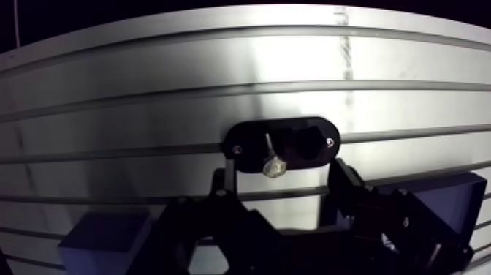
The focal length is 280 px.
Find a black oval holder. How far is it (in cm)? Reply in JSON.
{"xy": [299, 134], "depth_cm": 23.8}
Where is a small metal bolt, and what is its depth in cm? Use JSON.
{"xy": [329, 140], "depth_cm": 23.7}
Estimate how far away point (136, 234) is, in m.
0.227
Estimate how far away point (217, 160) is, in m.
0.253
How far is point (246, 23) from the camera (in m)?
0.224
